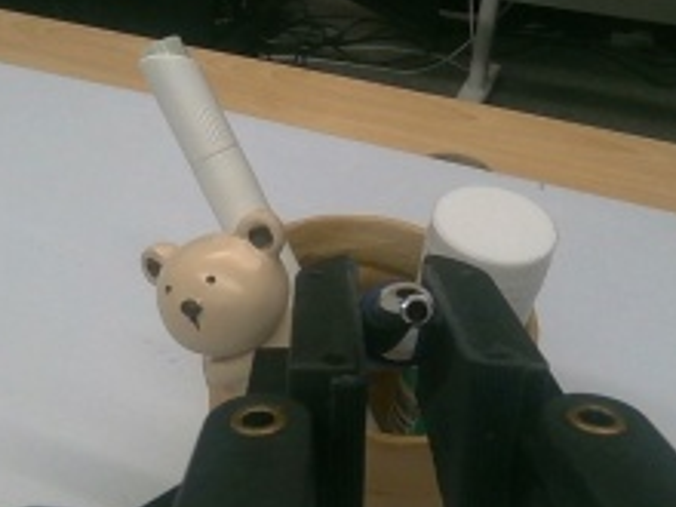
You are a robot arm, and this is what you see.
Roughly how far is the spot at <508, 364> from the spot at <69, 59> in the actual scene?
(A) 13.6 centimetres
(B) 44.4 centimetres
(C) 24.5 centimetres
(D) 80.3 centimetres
(B) 44.4 centimetres
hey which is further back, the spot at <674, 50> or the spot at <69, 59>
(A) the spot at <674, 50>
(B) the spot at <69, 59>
(A) the spot at <674, 50>
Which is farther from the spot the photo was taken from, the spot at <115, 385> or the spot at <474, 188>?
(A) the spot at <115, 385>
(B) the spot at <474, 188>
(A) the spot at <115, 385>
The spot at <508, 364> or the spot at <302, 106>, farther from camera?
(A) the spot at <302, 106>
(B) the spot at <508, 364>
(A) the spot at <302, 106>
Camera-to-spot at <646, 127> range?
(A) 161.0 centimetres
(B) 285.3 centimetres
(A) 161.0 centimetres
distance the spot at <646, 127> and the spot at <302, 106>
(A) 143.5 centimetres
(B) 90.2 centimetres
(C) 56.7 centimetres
(A) 143.5 centimetres
